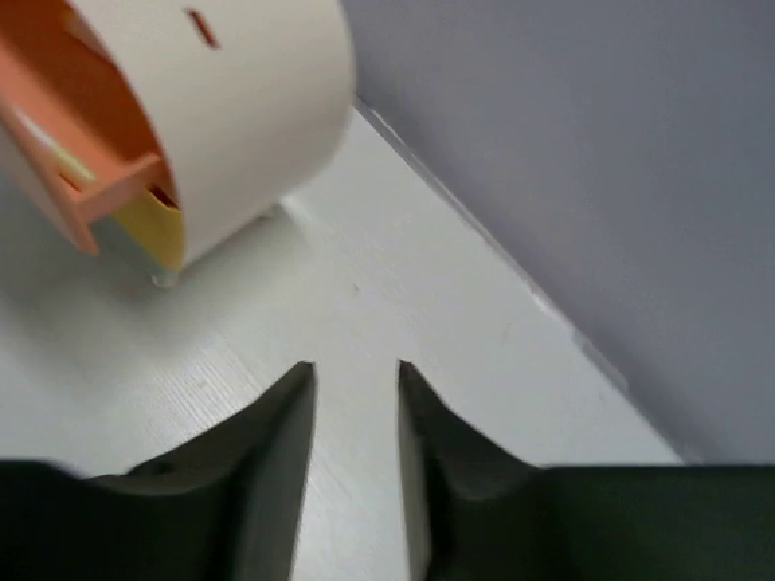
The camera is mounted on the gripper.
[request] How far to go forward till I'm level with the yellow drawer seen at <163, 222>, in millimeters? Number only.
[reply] 173
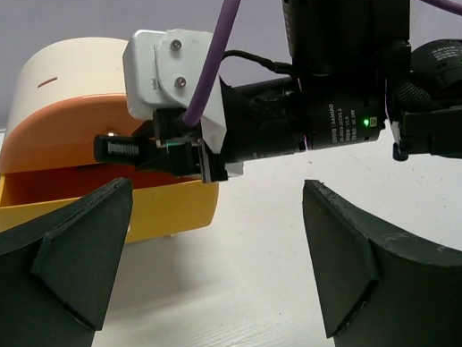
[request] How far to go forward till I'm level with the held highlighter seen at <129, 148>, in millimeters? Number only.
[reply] 111
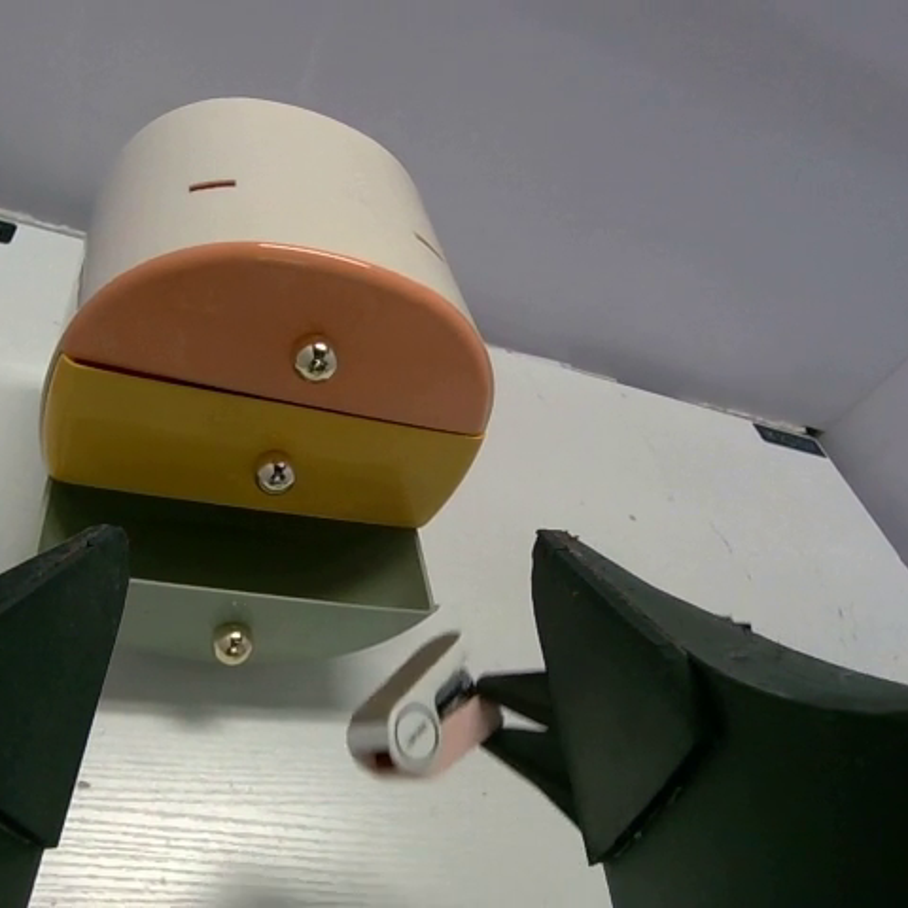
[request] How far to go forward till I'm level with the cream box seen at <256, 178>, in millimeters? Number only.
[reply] 242
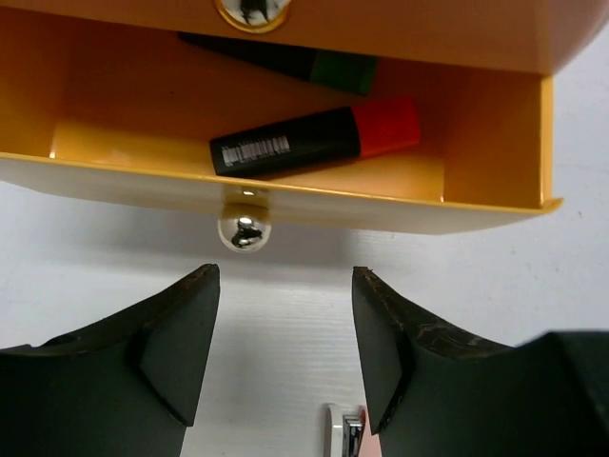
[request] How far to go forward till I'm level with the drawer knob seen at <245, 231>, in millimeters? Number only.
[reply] 14
